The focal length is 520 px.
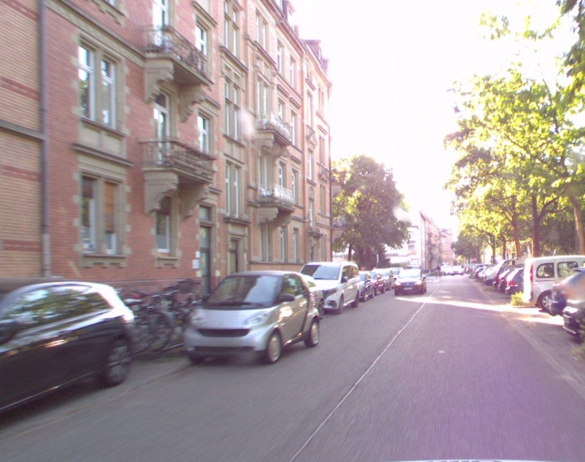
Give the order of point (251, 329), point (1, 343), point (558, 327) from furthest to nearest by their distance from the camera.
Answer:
point (558, 327)
point (251, 329)
point (1, 343)

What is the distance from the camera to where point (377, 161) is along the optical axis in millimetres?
64338

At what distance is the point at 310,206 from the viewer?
3743 cm

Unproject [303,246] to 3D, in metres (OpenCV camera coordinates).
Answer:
(1.05, 1.00, 35.43)

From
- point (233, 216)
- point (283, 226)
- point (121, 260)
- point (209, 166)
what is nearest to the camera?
point (121, 260)

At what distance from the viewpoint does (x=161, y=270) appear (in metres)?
19.8

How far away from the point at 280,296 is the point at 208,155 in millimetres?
12294

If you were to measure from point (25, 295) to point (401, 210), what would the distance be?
55642 mm

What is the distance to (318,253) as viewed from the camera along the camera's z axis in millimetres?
37766

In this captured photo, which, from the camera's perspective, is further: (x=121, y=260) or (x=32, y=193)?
(x=121, y=260)

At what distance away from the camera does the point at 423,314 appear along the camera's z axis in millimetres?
16713

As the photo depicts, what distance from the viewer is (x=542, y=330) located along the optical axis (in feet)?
35.5

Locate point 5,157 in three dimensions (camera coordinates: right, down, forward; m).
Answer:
(-5.99, -1.55, 14.31)

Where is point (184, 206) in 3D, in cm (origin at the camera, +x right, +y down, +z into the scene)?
(-355, -84, 2121)

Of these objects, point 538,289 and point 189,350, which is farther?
point 538,289

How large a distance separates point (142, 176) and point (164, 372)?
11225 mm

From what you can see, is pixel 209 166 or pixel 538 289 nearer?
pixel 538 289

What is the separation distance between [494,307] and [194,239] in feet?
38.7

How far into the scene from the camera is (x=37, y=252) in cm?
1492

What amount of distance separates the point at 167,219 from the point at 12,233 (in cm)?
682

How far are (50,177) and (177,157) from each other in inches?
175

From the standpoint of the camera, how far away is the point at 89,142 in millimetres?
17004

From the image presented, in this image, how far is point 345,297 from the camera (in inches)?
782
